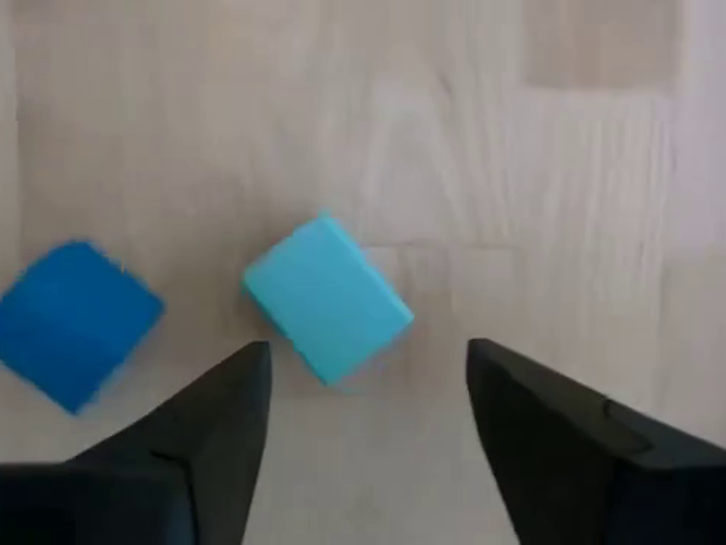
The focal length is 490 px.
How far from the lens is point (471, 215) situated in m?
0.147

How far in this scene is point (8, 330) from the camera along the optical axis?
0.110 metres

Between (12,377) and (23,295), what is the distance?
34mm

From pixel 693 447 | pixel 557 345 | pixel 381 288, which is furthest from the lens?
pixel 557 345

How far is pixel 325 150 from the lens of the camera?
13.9 centimetres

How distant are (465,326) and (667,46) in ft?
0.340

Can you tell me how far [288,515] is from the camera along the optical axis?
0.472 feet

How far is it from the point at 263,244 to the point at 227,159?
1.01 inches

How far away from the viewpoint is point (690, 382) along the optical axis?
0.534ft

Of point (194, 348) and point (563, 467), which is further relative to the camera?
point (194, 348)

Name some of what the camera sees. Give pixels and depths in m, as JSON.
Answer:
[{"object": "darker blue block", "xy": [70, 321], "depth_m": 0.112}, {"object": "light blue block", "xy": [325, 317], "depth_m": 0.125}]

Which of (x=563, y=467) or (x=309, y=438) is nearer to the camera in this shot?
(x=563, y=467)

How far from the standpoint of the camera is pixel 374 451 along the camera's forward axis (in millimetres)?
147

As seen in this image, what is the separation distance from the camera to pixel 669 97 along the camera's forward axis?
0.156 m

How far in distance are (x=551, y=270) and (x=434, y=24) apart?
79 millimetres

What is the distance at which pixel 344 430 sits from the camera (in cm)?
14.5

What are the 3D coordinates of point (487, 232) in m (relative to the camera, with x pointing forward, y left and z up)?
(0.149, -0.036, 0.012)

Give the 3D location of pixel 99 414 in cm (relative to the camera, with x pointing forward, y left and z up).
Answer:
(13.3, 7.5, -4.0)
